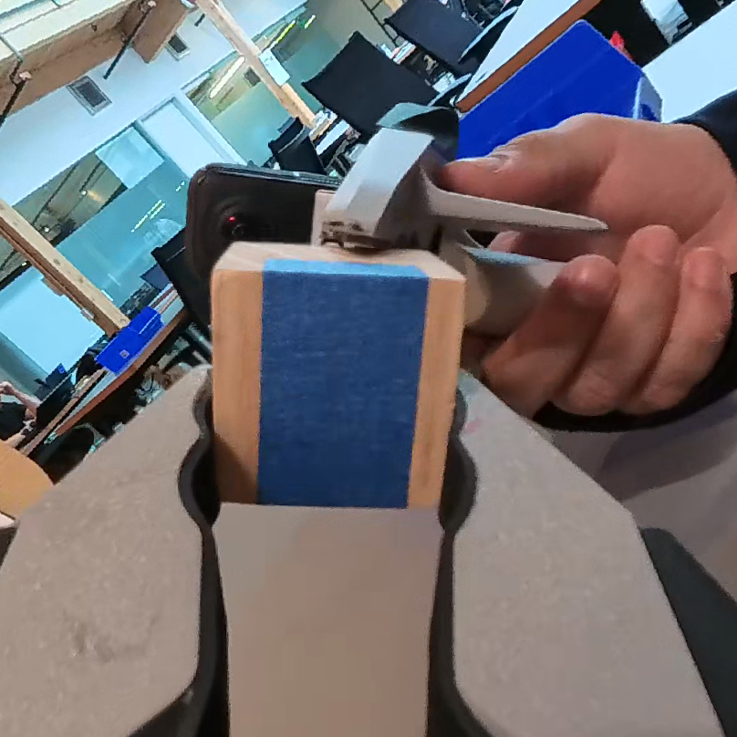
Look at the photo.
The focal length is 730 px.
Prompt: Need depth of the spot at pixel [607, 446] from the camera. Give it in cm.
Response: About 31.3 centimetres.

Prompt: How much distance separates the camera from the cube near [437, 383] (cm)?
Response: The cube near [437, 383] sits about 11.7 centimetres away.

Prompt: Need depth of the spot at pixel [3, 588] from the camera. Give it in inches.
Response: About 3.1 inches from the camera.

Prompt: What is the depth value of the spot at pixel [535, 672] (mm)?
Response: About 72 millimetres from the camera.

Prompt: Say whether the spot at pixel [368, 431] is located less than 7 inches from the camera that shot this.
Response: yes

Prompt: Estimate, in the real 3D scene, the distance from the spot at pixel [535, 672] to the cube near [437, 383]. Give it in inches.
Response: My estimate is 2.1 inches.

